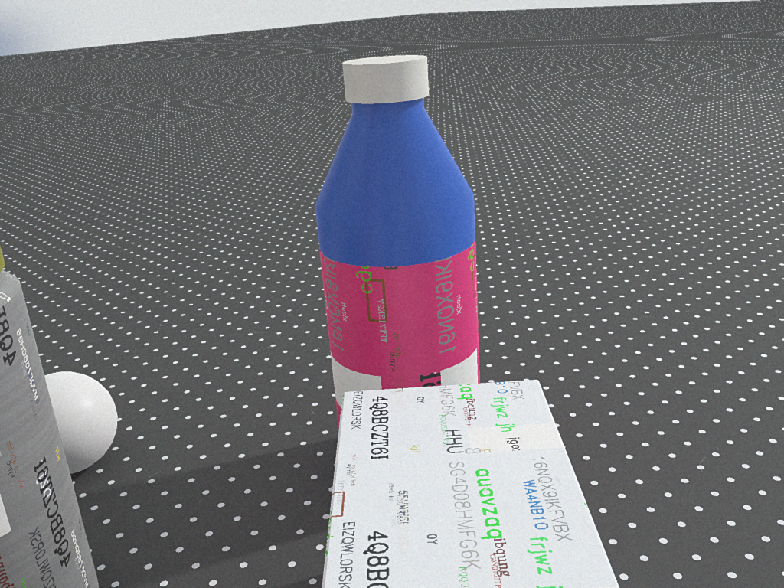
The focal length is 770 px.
How far into the scene is the bottle near (x=396, y=240), counting from the camera? Answer: ~26.7 centimeters
I want to know how far the surface at (x=162, y=292) is from the camera. Answer: ~55.2 centimeters
What's the distance to the surface at (x=119, y=109) from the camera position? Answer: ~158.7 centimeters
